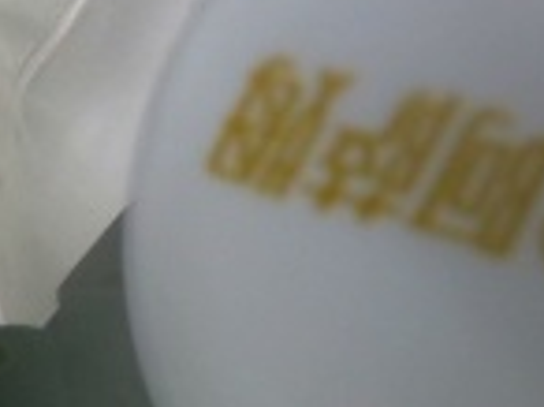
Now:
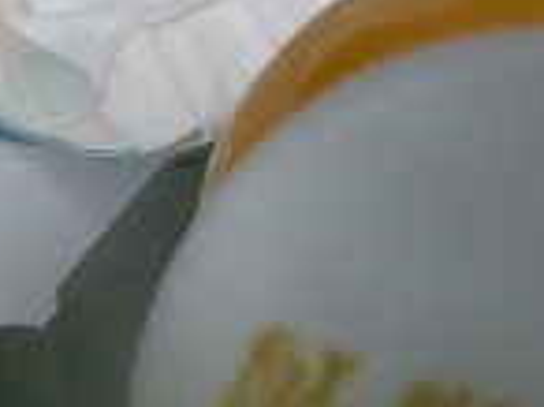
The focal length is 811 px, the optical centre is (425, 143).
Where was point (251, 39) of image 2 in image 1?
out of view
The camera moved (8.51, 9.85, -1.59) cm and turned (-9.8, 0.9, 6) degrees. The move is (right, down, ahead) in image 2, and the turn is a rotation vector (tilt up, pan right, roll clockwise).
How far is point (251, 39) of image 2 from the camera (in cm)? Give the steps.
Same point in image 1: out of view, so can't triangulate
Estimated depth: about 20.1 cm
